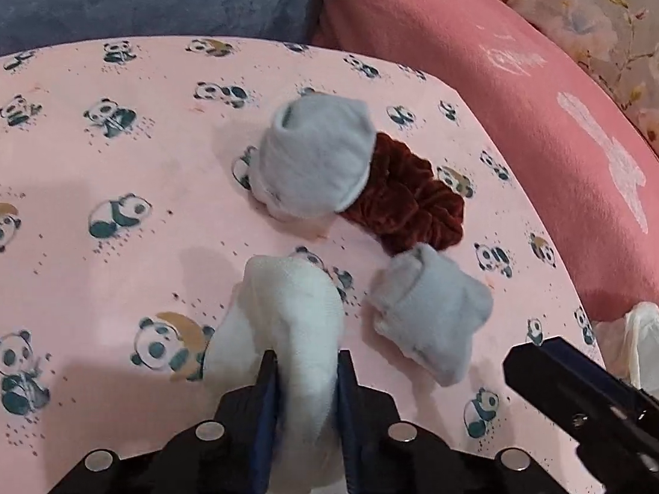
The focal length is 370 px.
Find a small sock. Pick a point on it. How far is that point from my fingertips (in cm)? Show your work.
Where the fingertips would meet: at (309, 364), depth: about 13.1 cm
Small sock: at (430, 305), depth: about 15.1 cm
Ahead = object depth - fingertip depth = 15.1 - 13.1 = 2.0 cm
Right of the fingertips: about 5.1 cm
Down from the fingertips: about -1.8 cm
Distance = sqrt(ahead^2 + right^2 + down^2) = sqrt(2.0^2 + 5.1^2 + (-1.8)^2) = 5.8 cm
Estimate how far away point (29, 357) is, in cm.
11.7
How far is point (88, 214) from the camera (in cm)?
15.4
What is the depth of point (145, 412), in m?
0.13
